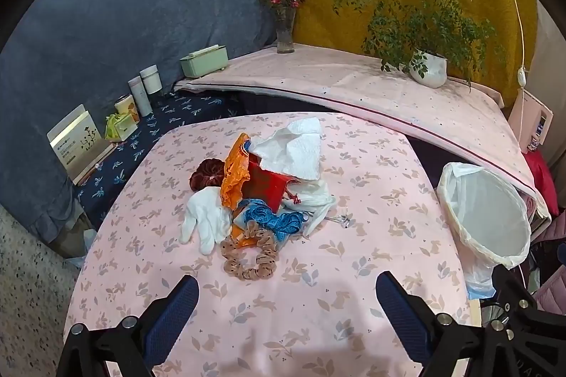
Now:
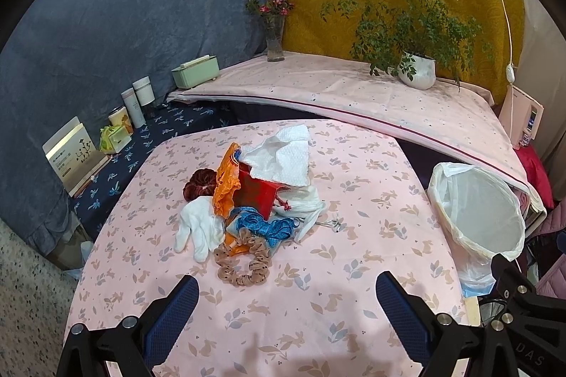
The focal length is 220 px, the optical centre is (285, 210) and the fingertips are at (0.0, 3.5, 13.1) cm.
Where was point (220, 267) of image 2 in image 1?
[226, 260]
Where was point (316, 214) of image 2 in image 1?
[325, 209]
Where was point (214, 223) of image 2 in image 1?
[221, 214]
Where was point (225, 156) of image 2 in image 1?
[234, 146]
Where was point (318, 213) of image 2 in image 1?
[328, 208]
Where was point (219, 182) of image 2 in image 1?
[227, 173]
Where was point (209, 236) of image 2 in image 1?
[216, 228]
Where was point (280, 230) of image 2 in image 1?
[289, 224]
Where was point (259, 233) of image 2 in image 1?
[268, 226]
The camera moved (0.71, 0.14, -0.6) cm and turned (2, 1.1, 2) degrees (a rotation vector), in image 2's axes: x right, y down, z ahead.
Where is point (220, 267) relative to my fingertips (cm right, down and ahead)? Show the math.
Match in image 1: (226, 260)
Lens distortion: small
With the camera's turn undone = (226, 260) rotated by (-2, -1.1, -2) degrees = (223, 271)
Shift in y = 271 - 267 = 4 px, too small to triangulate
Depth: about 29.2 cm
Right of the camera: about -9.2 cm
Down from the camera: about 8.0 cm
Offset = (right, down, depth) - fingertips = (-9.2, 8.0, 29.2) - (0.0, 3.5, 13.1) = (-9.2, 4.5, 16.1) cm
Between the fingers? no
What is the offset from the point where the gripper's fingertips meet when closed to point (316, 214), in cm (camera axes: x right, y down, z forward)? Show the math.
Match in image 1: (325, 209)
Lens distortion: small
With the camera's turn undone = (325, 209) rotated by (-2, -1.1, -2) degrees = (321, 215)
Shift in x = 321 - 316 = 5 px, too small to triangulate
Depth: about 30.1 cm
Right of the camera = (x - centre x) * depth / focal length = (316 - 285) * 30.1 / 220 = 4.2 cm
Down from the camera = (y - centre y) * depth / focal length = (214 - 210) * 30.1 / 220 = 0.5 cm
Offset = (right, down, depth) - fingertips = (4.2, 0.5, 30.1) - (0.0, 3.5, 13.1) = (4.2, -3.0, 17.0) cm
Between the fingers? no
